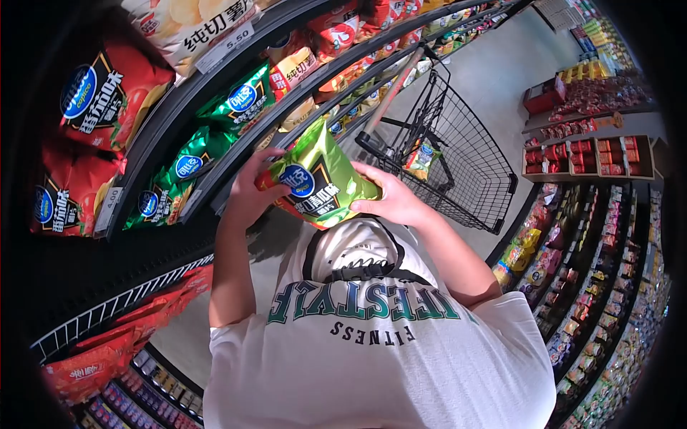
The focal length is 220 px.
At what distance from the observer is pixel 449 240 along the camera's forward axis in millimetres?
344

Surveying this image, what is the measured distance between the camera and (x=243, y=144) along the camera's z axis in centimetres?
46.7

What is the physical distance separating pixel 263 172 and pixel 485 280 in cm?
42.9

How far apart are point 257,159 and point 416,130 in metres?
0.685

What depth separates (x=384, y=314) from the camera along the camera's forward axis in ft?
0.841

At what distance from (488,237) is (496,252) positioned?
156 millimetres

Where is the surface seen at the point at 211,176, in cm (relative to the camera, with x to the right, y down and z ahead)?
(-32.6, -11.9, 46.9)

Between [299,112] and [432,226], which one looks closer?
[432,226]

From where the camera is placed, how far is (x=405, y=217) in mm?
350

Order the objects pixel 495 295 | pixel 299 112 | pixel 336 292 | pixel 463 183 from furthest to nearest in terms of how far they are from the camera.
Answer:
1. pixel 463 183
2. pixel 299 112
3. pixel 495 295
4. pixel 336 292

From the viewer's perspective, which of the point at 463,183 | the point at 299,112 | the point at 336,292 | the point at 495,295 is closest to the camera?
the point at 336,292

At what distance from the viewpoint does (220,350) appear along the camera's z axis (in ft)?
0.898

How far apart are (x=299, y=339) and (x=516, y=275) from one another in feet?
5.893

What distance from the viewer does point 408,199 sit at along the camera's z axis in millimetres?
353

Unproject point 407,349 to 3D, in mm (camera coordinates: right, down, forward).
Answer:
(69, 134, 201)

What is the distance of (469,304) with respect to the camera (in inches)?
13.61

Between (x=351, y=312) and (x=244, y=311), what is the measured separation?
214 millimetres

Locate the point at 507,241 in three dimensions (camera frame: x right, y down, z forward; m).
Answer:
(1.395, 0.143, 1.482)

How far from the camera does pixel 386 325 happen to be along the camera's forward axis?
238mm

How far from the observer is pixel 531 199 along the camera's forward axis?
61.93 inches

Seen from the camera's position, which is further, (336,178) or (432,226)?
(432,226)

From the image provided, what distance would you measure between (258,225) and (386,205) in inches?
43.69
